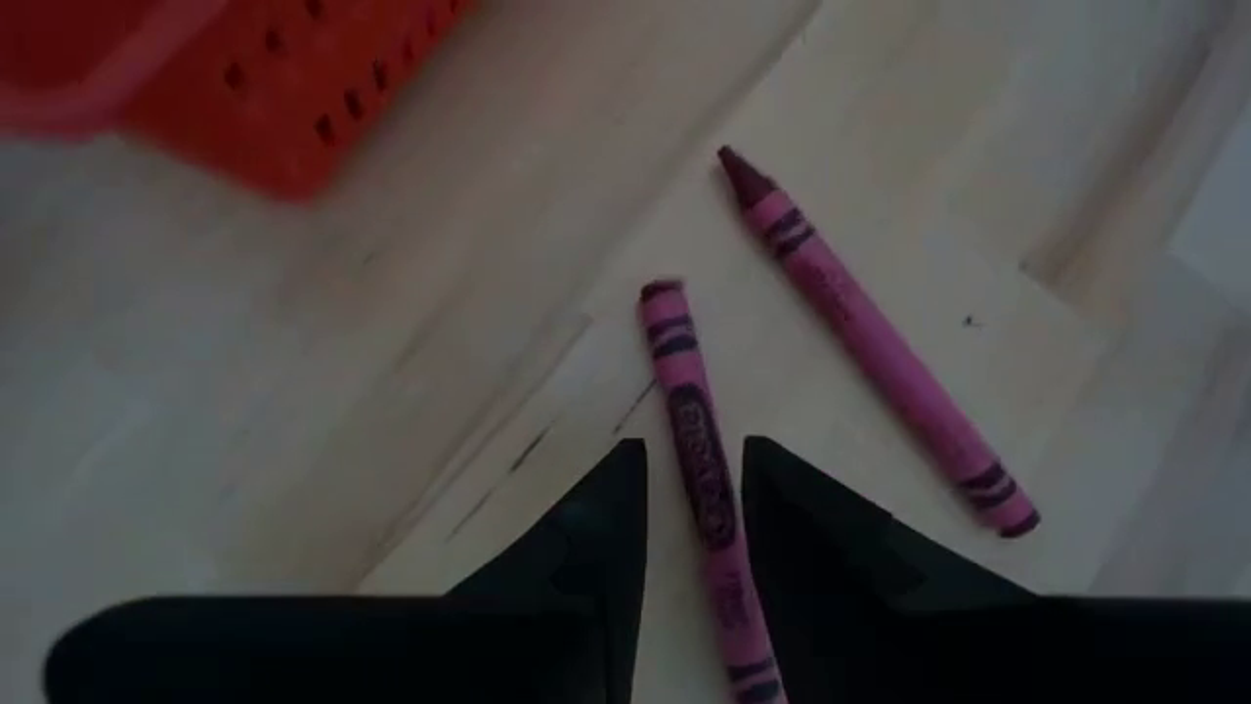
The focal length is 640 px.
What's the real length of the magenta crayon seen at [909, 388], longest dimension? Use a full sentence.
The real-world length of the magenta crayon seen at [909, 388] comes to approximately 95 mm.

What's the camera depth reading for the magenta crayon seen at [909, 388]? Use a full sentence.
Looking through the camera, the magenta crayon seen at [909, 388] is about 122 mm away.

